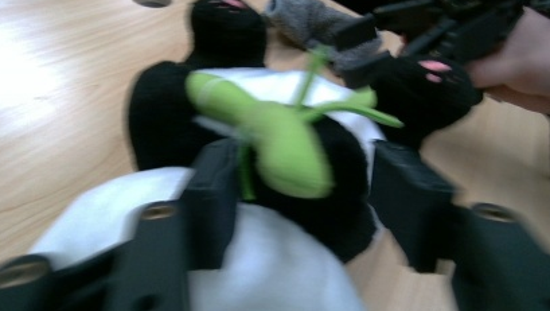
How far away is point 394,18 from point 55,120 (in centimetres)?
29.8

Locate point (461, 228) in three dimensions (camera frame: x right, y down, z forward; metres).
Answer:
(0.045, 0.017, 0.069)

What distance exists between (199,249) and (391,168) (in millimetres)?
60

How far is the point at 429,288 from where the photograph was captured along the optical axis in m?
0.211

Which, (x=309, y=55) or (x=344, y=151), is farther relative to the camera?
(x=309, y=55)

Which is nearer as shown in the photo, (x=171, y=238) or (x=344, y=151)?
(x=171, y=238)

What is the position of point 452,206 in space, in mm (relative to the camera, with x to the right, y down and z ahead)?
(44, 13, 71)

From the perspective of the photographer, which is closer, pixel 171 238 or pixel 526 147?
pixel 171 238

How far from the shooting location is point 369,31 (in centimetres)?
27.6

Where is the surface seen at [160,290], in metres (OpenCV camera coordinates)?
(-0.020, 0.023, 0.050)

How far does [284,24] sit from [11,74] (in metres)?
0.260

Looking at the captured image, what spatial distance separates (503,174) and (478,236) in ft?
1.059

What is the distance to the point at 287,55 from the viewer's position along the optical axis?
360mm

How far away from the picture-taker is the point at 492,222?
0.064m

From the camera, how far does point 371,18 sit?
267 mm

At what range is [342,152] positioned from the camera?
0.122 meters

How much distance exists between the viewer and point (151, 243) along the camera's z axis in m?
0.061

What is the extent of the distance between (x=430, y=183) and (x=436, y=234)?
1.3 cm

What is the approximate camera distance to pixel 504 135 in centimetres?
36.0

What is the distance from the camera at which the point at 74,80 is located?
259 millimetres

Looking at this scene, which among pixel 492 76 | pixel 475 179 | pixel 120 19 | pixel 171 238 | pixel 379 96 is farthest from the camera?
pixel 120 19

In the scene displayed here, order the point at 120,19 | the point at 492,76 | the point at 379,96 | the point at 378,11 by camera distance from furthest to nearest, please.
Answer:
1. the point at 120,19
2. the point at 378,11
3. the point at 492,76
4. the point at 379,96

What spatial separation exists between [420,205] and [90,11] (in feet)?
1.292
